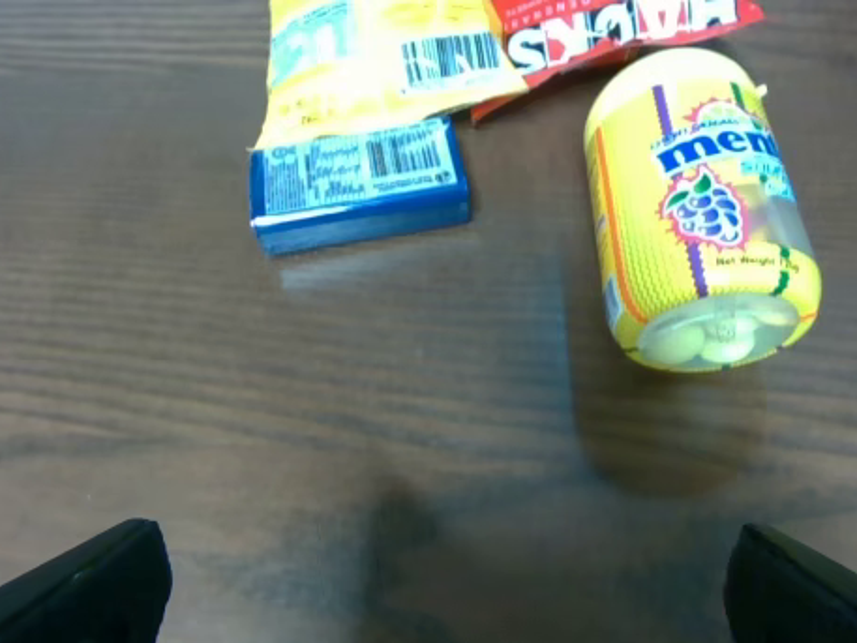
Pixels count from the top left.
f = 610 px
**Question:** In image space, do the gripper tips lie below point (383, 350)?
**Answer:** yep

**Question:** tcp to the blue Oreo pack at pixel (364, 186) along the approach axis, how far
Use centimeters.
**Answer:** about 14.5 cm

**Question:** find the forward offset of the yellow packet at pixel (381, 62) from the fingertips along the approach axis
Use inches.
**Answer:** about 7.4 in

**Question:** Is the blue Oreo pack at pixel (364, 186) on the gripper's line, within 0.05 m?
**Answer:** yep

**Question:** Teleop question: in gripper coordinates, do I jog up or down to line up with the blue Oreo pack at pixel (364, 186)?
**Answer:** up

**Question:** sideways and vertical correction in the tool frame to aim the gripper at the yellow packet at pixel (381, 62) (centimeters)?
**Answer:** left: 2.3 cm, then up: 6.5 cm

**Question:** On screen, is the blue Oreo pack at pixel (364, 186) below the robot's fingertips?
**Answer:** nope

